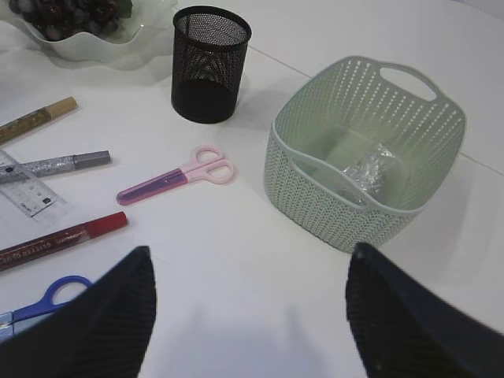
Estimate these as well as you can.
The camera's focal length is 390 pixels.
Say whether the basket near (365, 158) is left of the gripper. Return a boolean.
false
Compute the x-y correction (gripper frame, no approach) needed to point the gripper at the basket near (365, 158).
To line the gripper up with the basket near (365, 158) in its own frame, it should move 128 mm to the right and 81 mm down.
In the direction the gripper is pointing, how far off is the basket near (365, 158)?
The gripper's remaining advance to be level with the basket near (365, 158) is 276 mm.
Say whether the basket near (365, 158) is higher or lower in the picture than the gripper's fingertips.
The basket near (365, 158) is higher in the picture.
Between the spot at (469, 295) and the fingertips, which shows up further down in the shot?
In the shot, the spot at (469, 295) appears further down.
